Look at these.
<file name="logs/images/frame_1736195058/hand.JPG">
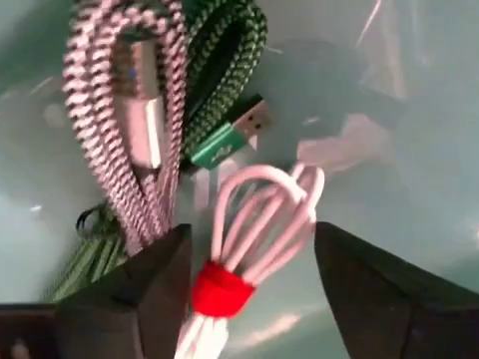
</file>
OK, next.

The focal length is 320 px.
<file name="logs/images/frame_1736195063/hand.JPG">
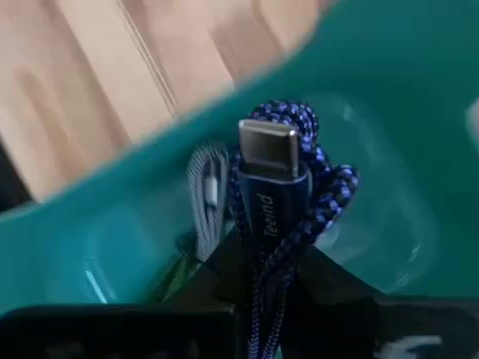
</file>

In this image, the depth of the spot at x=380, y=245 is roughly 24.1cm.
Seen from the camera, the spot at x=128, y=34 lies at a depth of 24.2cm.
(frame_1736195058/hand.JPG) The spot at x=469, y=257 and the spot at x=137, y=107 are 16.2cm apart.
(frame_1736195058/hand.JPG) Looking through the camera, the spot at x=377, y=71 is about 11.1cm away.
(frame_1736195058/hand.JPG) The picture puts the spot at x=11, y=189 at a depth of 11.6cm.
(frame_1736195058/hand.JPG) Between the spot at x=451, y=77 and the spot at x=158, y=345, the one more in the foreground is the spot at x=158, y=345.
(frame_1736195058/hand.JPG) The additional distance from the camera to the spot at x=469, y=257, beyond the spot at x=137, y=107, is 7.0cm.
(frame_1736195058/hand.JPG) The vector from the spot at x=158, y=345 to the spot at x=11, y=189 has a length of 8.8cm.
